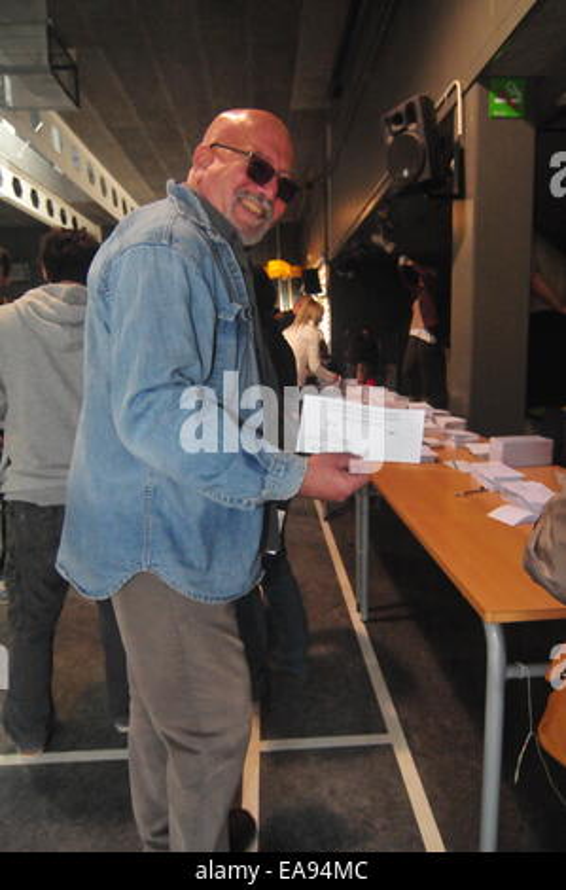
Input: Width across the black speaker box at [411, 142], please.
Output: 0.24 m
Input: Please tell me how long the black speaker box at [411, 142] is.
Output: 0.40 m
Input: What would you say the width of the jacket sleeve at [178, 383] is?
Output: 0.20 m
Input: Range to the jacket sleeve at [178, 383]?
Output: 1.21 m
